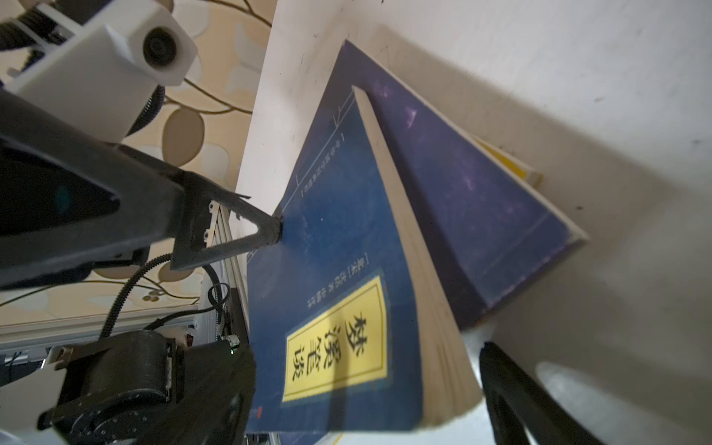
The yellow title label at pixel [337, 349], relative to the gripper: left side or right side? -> Hmm, left.
